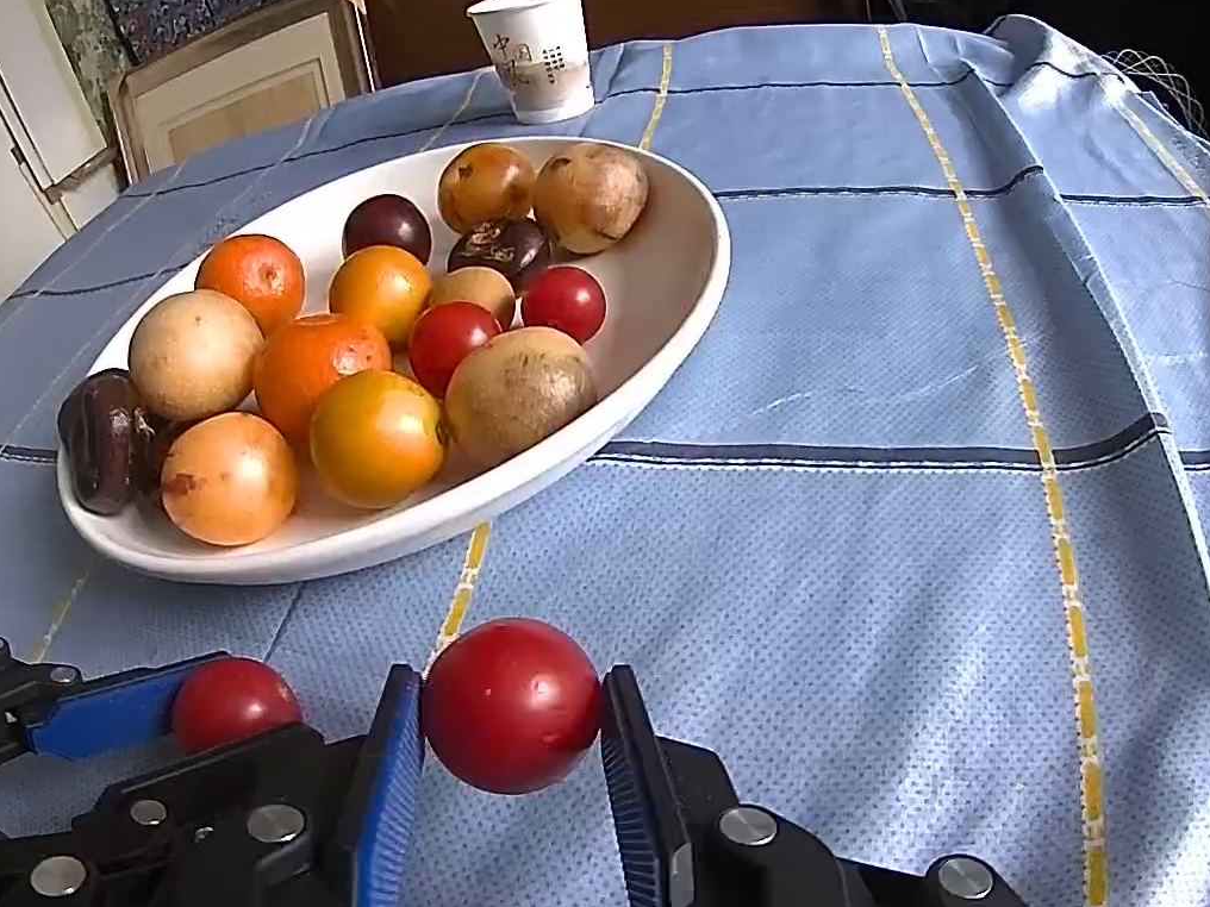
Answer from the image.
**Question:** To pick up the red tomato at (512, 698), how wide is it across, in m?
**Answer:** ~0.030 m.

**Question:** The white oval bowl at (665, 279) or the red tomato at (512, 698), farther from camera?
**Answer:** The white oval bowl.

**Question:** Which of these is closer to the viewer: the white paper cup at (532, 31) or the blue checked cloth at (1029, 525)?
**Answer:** The blue checked cloth.

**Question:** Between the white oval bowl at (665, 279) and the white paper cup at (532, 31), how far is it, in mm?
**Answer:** ~250 mm.

